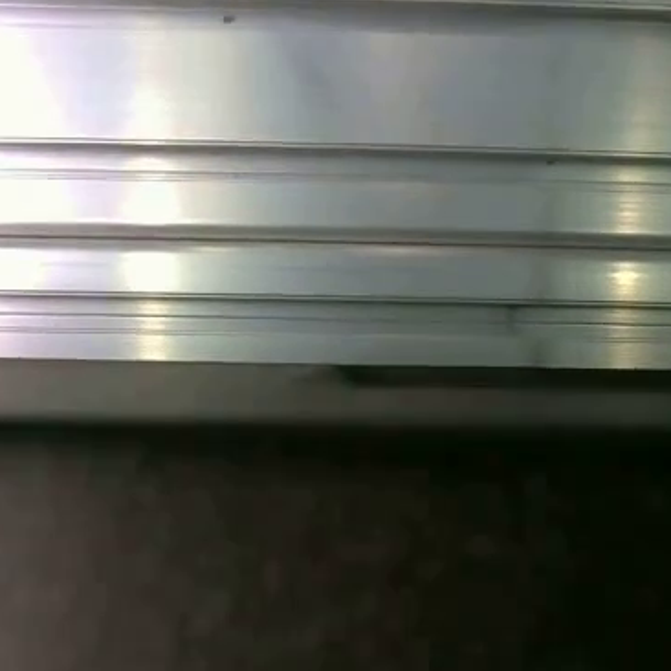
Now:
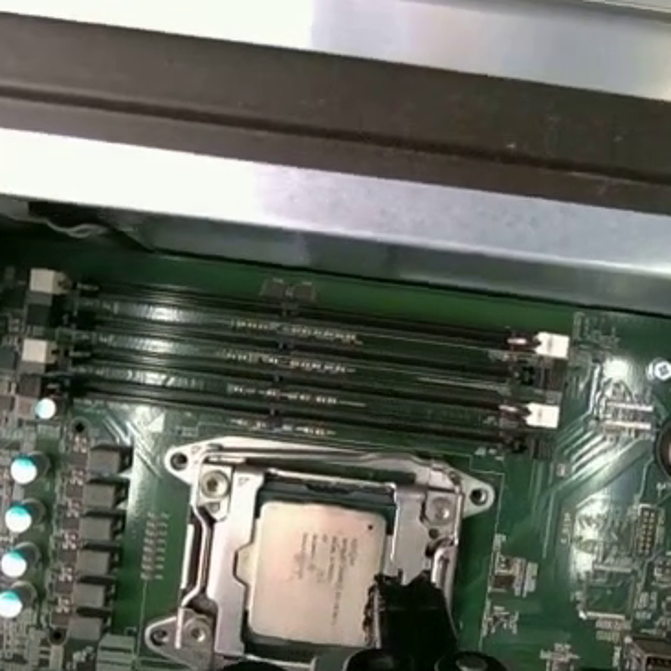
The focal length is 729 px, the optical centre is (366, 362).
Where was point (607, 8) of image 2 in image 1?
[612, 12]
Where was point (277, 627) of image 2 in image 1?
out of view
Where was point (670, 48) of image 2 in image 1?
out of view
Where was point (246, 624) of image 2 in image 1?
out of view
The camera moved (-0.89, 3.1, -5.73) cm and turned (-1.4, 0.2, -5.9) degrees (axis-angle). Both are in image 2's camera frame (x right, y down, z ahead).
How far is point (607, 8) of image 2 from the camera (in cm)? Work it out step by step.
In image 1: (612, 12)
Lens distortion: small
Corrected for the turn = (612, 12) rotated by (1.4, -0.2, 5.9) degrees = (648, 18)
Disparity in x = 648 - 607 = 41 px
Pixels from centre = 648 - 366 = 282 px
Depth = (focal length * move right - pixels from centre * move ahead) / disparity = (729 * (-0.89) - 282 * (-5.73)) / 41 = (-648.81 - (-1615.86)) / 41 = 967.05 / 41 = 23.6 cm
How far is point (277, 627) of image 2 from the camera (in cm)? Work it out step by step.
In image 1: out of view, so can't triangulate
Estimated depth: about 22.0 cm
